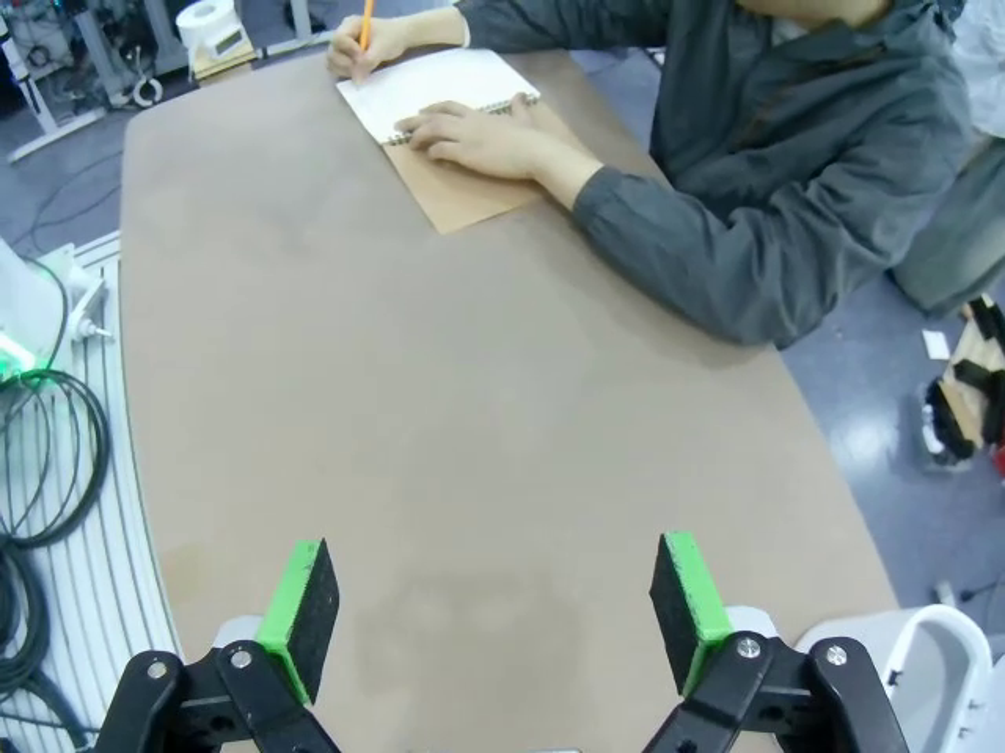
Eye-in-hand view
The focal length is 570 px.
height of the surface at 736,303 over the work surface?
5.9 cm

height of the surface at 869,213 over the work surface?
15.4 cm

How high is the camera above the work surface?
43.4 cm

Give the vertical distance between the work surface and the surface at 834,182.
14.2 cm

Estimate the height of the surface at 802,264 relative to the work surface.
9.7 cm

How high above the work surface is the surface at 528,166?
3.6 cm

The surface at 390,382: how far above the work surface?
0.0 cm

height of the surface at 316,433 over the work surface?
0.0 cm

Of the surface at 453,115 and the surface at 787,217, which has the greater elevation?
the surface at 787,217

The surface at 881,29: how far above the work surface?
26.4 cm

